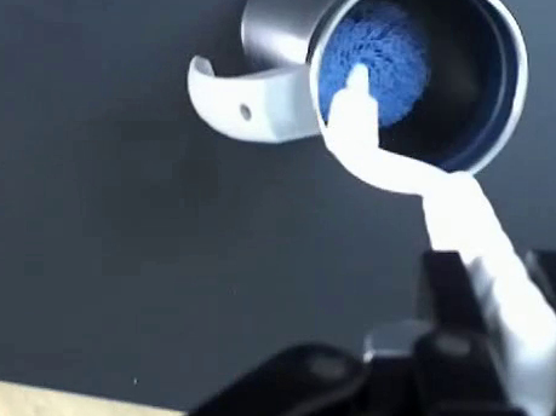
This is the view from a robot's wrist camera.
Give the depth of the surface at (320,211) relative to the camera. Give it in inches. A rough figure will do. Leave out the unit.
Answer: 23
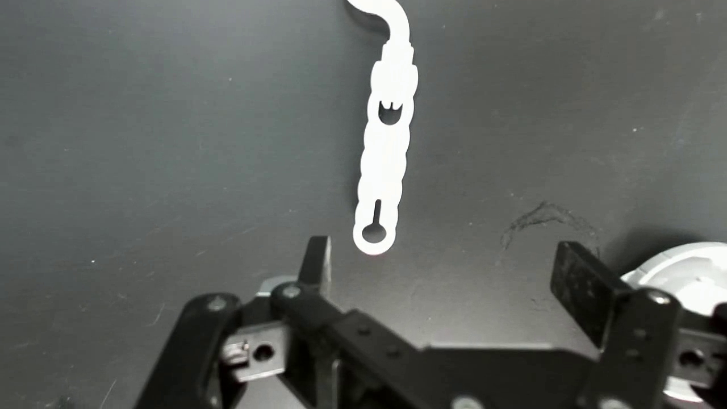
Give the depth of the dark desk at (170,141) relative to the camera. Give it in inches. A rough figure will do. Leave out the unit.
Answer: 8
